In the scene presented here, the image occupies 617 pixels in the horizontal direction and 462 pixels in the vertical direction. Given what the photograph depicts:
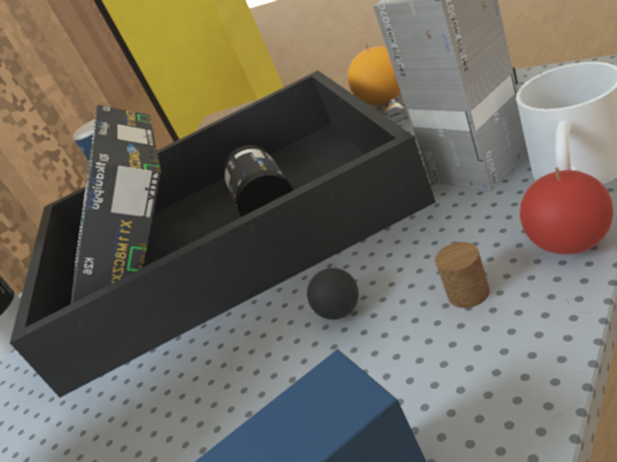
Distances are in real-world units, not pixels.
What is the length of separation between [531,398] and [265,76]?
1.80m

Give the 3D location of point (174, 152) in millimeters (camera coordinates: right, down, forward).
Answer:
(-174, -102, 784)

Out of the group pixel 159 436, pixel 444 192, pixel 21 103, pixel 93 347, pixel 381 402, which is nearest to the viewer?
pixel 381 402

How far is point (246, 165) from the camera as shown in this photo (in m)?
0.66

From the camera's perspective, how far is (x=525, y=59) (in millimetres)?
2665

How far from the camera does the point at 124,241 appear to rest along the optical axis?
556 mm

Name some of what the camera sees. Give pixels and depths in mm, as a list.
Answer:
- ball (333, 294): 473 mm
- bottle (254, 178): 626 mm
- box (117, 200): 537 mm
- bolt (394, 111): 749 mm

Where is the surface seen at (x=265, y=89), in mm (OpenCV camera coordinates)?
(-145, -479, 2040)

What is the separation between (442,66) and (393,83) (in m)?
0.28

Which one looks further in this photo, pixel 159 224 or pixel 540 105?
pixel 159 224

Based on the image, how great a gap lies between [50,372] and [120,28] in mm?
1825

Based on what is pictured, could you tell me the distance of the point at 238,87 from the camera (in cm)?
201.5

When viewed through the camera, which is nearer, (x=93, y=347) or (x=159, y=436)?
(x=159, y=436)

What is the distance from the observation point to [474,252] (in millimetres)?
442

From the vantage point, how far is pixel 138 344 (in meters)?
0.56

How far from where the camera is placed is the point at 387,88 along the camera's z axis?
780 mm

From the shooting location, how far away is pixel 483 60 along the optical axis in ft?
1.69

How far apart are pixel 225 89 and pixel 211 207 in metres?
1.38
